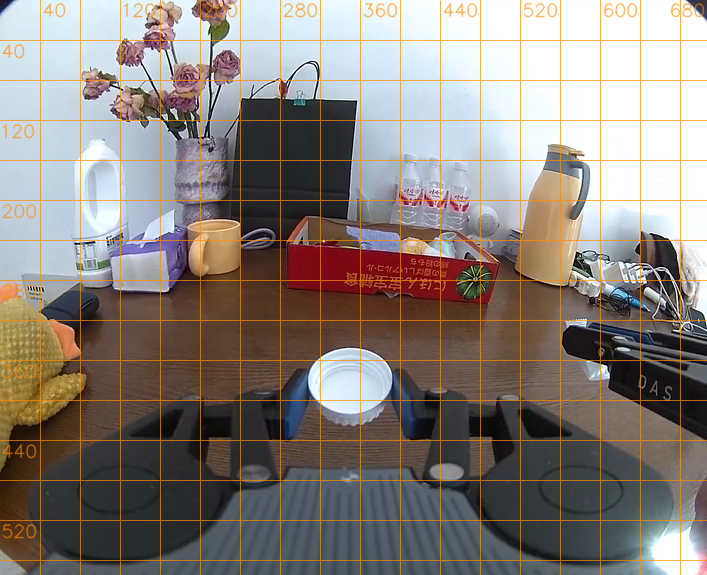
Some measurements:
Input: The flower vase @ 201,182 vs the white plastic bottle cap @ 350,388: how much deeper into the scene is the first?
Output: How much farther the flower vase @ 201,182 is than the white plastic bottle cap @ 350,388 from the camera: 19.8 in.
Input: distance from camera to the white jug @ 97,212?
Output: From where the picture was taken, the white jug @ 97,212 is about 16.6 in away.
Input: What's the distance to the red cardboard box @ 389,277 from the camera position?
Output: The range from the camera to the red cardboard box @ 389,277 is 19.3 in.
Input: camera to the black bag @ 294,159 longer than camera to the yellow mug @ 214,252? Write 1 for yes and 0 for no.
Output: 1
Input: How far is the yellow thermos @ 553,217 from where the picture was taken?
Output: The range from the camera to the yellow thermos @ 553,217 is 23.7 in.
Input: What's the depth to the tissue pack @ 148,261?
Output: The distance between the lens and the tissue pack @ 148,261 is 16.3 in.
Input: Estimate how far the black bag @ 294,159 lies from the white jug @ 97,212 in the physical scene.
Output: Measured in 3D, the distance from the white jug @ 97,212 to the black bag @ 294,159 is 15.9 in.
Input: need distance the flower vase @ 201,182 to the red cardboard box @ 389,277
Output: In the real scene, the flower vase @ 201,182 and the red cardboard box @ 389,277 are separated by 18.3 in, point to point.
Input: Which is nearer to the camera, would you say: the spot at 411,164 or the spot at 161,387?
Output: For the spot at 411,164 versus the spot at 161,387, closer to the camera is the spot at 161,387.
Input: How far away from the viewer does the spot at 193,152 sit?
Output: The estimated depth of the spot at 193,152 from the camera is 23.8 in.
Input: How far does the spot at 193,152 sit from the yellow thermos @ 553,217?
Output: Measured in 3D, the distance from the yellow thermos @ 553,217 to the spot at 193,152 is 31.0 in.
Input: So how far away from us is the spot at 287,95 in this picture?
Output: The distance from the camera to the spot at 287,95 is 26.3 in.
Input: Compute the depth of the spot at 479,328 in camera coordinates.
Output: The depth of the spot at 479,328 is 16.9 in.
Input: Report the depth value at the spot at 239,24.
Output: The camera depth at the spot at 239,24 is 23.0 in.
